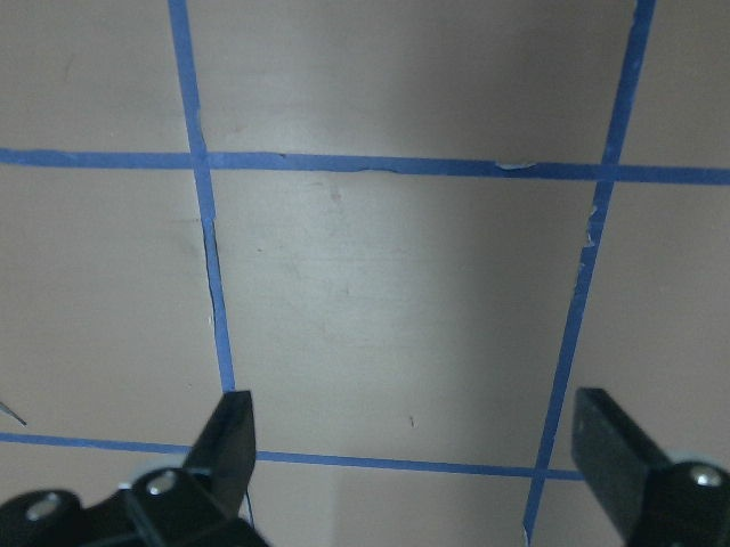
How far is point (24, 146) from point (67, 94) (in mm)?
47

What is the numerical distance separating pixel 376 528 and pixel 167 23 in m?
0.404

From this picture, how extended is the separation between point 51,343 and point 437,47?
0.335 meters

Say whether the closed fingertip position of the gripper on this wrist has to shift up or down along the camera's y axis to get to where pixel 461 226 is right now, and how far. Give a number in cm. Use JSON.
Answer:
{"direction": "up", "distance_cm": 6.7}

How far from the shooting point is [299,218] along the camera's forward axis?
0.331m

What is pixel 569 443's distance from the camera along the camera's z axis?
15.63 inches

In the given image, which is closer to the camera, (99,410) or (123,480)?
(99,410)

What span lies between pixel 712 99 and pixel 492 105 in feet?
0.384

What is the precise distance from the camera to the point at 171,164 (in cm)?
32.2

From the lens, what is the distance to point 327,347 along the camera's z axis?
37.2cm

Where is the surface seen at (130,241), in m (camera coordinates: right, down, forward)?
(-0.158, -0.020, 0.346)

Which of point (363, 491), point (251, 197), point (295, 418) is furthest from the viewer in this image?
point (363, 491)

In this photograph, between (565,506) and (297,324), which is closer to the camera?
(297,324)

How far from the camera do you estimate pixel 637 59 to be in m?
0.280

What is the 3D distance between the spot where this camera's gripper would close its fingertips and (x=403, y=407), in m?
0.241

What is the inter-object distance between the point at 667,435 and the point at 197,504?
39.3 cm

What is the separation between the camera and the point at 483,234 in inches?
12.92

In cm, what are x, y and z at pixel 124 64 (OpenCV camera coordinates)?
(-13.9, -11.6, 29.7)

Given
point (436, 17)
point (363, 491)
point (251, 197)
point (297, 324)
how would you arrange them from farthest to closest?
point (363, 491) > point (297, 324) > point (251, 197) > point (436, 17)

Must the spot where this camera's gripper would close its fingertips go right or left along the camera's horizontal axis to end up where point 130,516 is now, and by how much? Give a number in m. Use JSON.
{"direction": "left", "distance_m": 0.053}

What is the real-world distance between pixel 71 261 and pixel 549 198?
1.020ft

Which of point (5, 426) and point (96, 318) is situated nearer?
point (96, 318)

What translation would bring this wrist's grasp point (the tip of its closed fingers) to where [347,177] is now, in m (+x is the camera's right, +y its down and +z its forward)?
(-0.028, -0.095, 0.159)

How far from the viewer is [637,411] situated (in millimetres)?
381

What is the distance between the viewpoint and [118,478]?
17.53 inches

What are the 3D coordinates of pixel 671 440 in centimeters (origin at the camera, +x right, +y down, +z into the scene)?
(21.8, 12.4, 39.0)

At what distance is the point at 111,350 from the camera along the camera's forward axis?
1.269 feet
